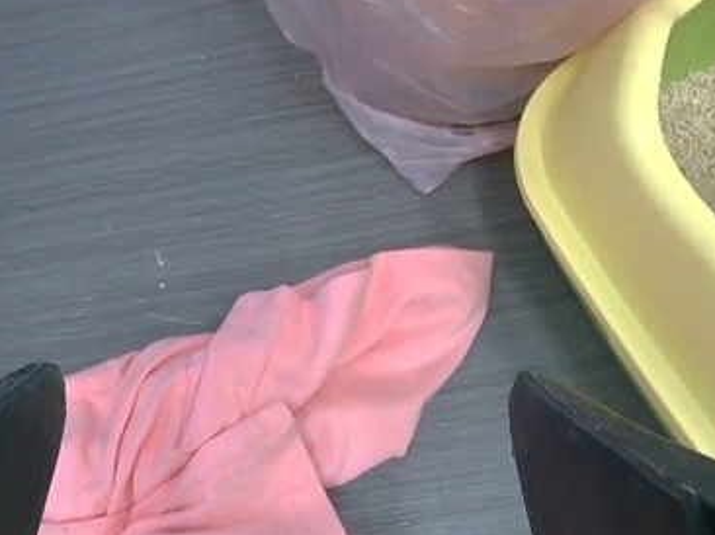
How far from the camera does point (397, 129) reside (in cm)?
45.6

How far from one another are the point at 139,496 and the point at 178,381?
61mm

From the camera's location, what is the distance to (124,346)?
440 millimetres

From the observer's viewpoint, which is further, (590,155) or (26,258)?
(26,258)

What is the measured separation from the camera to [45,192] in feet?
1.569

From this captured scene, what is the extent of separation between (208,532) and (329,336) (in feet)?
0.374

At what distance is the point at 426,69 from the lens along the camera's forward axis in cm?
38.4

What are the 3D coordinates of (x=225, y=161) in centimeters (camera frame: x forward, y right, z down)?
(48.2, -8.4, -6.7)

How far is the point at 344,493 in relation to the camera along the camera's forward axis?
407mm

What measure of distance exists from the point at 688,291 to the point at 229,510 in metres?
0.228

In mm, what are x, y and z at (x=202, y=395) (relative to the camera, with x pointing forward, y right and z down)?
(374, -77, 64)

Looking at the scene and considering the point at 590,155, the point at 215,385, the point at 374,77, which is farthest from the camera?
the point at 374,77

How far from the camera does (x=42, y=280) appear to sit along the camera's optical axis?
1.497ft

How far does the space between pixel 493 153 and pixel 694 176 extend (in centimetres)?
11.4

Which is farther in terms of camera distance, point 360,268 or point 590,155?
point 360,268

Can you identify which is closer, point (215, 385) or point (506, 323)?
point (215, 385)

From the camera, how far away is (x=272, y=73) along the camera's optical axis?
0.504 metres

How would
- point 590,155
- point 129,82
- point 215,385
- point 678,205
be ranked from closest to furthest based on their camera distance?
point 678,205 → point 590,155 → point 215,385 → point 129,82

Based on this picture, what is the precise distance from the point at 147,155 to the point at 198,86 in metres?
0.058

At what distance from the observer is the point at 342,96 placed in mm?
459

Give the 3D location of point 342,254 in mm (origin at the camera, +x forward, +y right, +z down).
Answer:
(456, -9, -7)

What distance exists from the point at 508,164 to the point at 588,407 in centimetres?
36.3

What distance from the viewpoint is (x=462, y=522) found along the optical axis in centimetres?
40.0
